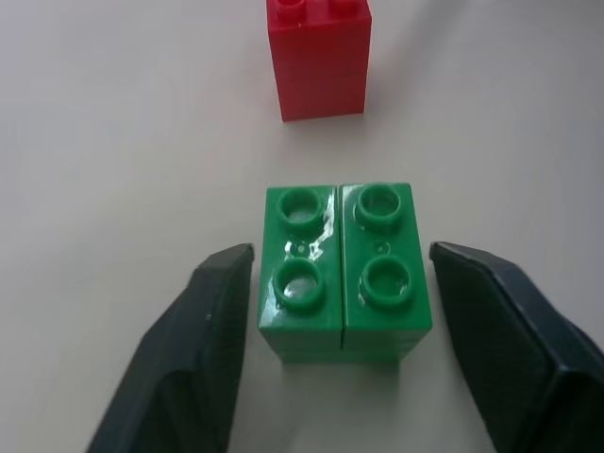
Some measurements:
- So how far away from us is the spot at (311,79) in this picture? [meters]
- 0.128 m
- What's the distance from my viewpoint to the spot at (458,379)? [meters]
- 0.089 m
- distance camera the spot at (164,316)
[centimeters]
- 7.0 cm
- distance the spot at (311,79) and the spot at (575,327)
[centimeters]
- 10.4 cm
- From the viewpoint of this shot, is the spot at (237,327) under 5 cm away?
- no
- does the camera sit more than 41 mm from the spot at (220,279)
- yes
